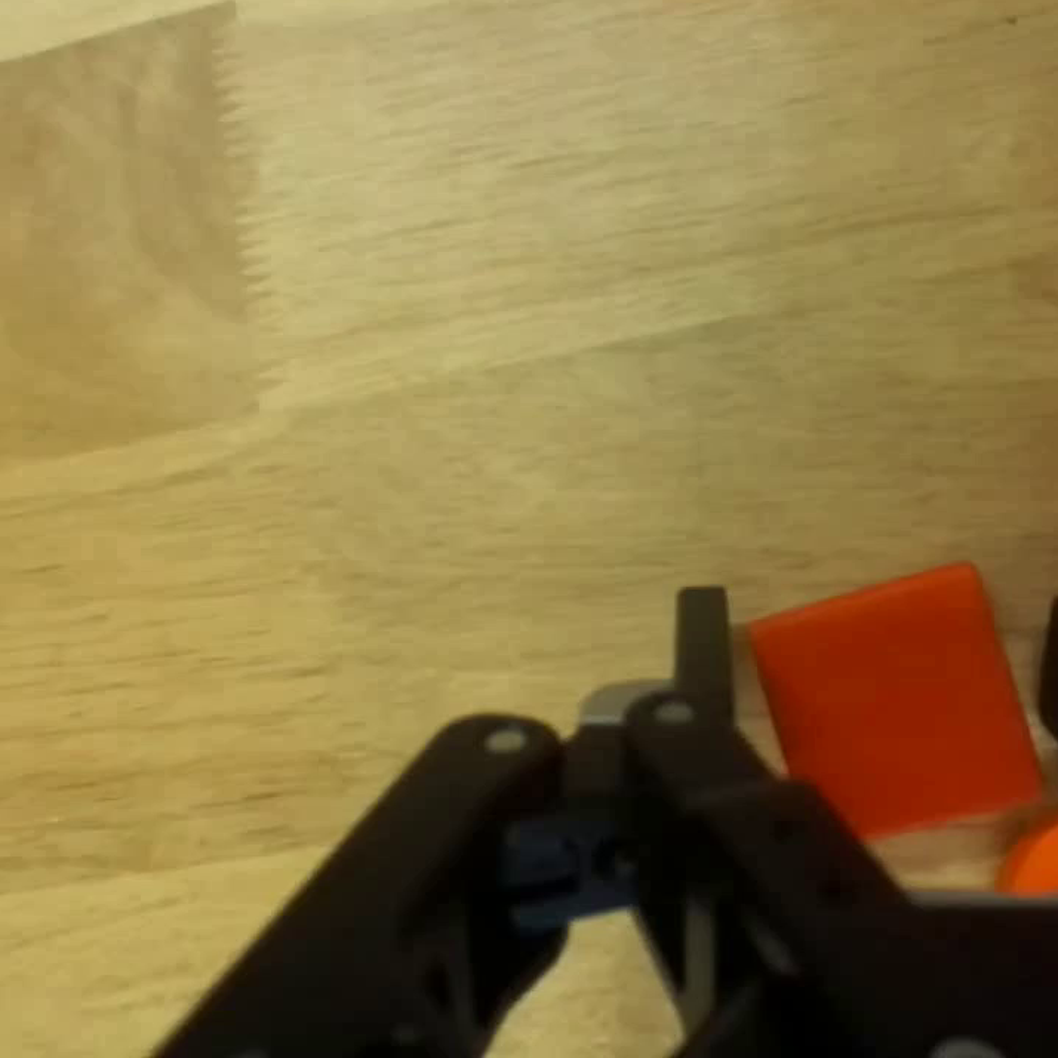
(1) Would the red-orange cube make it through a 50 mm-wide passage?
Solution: yes
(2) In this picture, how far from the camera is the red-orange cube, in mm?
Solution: about 145 mm
